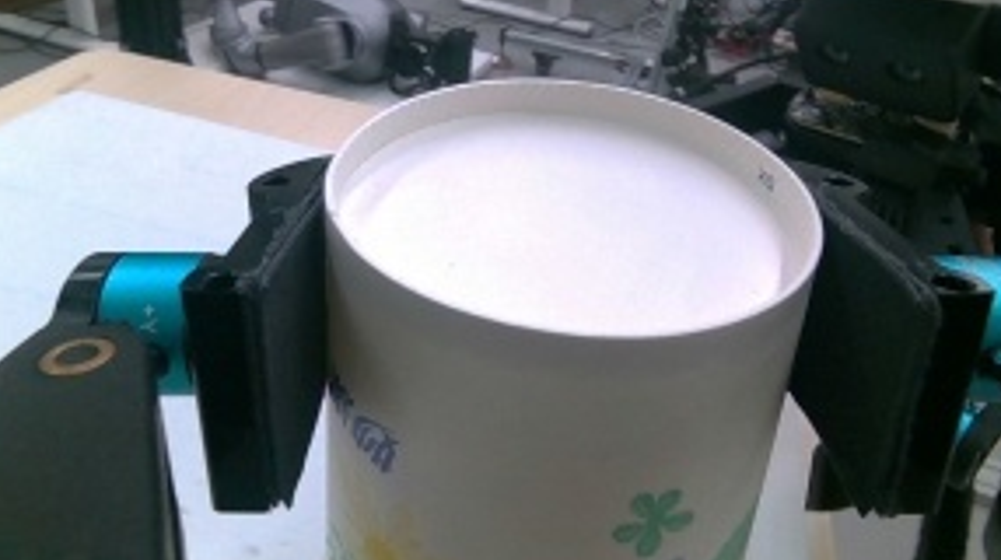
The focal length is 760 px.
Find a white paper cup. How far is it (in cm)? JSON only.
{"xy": [575, 232], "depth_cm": 8.6}
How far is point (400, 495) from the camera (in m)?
0.078
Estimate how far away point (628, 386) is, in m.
0.068
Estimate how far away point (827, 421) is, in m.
0.084
